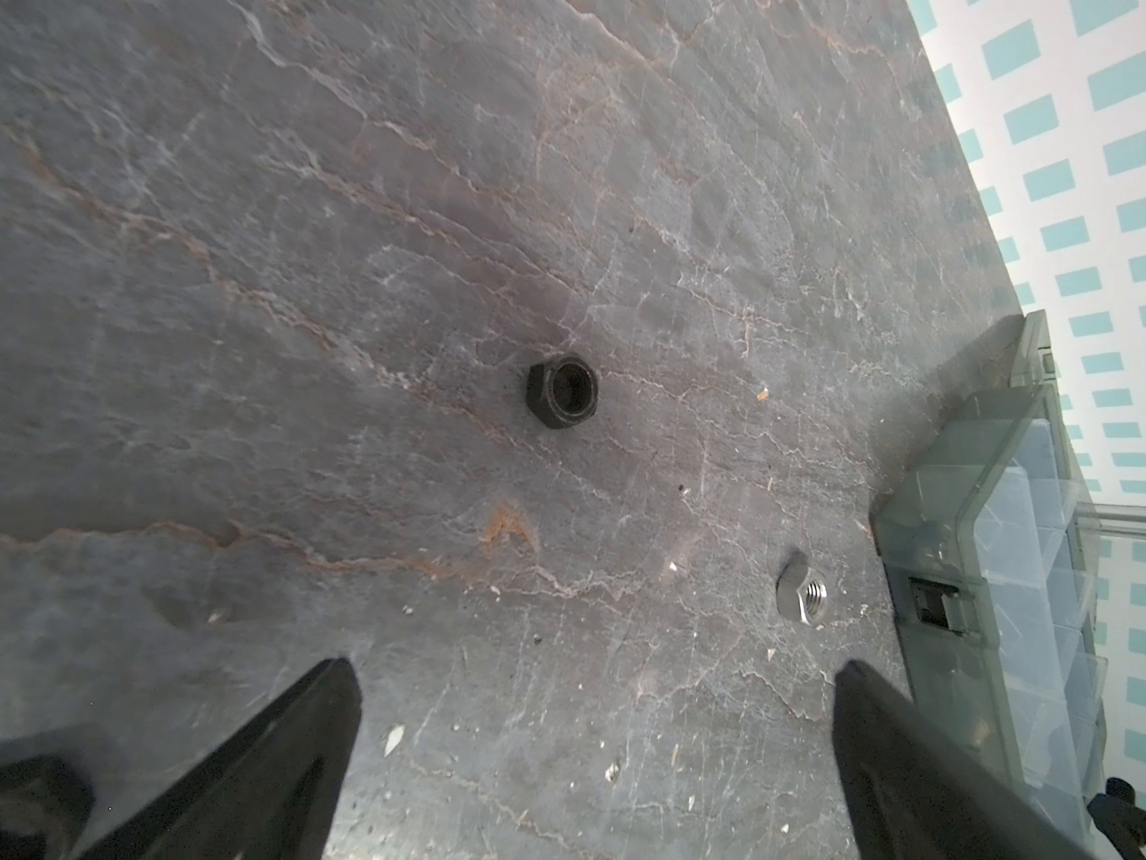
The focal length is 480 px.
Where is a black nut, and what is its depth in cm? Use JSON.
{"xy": [563, 393], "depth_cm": 15.7}
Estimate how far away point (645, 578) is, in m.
0.18
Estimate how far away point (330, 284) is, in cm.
12.4
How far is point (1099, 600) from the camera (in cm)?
66.8
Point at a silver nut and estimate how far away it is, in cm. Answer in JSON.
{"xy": [804, 592], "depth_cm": 22.1}
